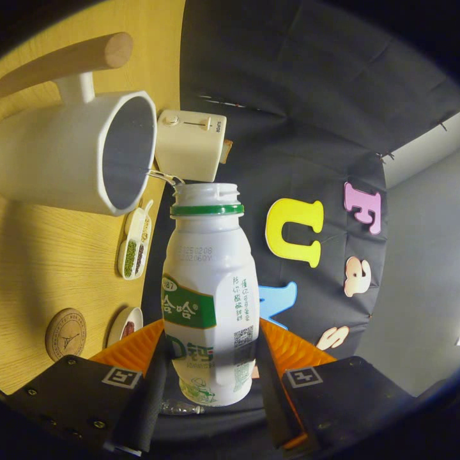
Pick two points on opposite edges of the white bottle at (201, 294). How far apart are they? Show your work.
True span ~ 5.1 cm
Edge pixels: (161, 294), (257, 294)
Apparent span = 257 - 161 = 96 px
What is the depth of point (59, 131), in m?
0.063
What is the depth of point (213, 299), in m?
0.094
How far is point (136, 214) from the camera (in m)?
0.421
